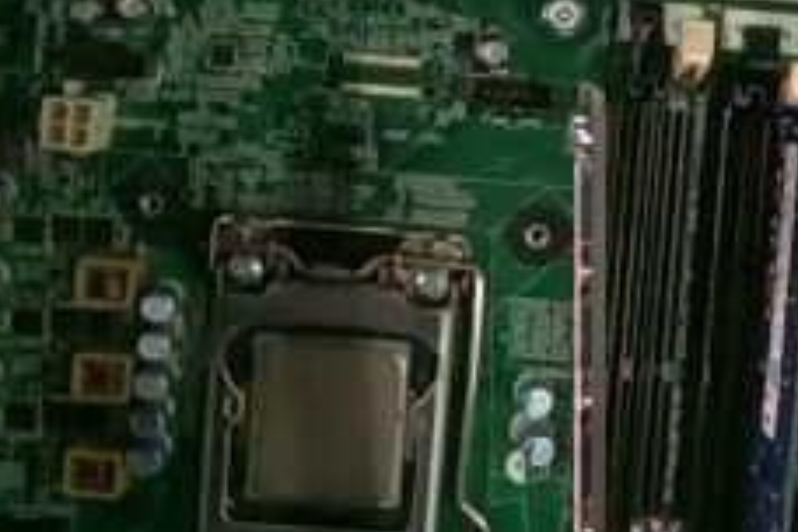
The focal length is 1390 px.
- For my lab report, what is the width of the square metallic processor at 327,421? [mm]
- Approx. 29 mm.
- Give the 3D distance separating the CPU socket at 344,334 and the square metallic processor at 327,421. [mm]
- Approx. 17 mm.
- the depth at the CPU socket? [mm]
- Approx. 266 mm.
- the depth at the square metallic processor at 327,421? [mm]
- Approx. 265 mm.
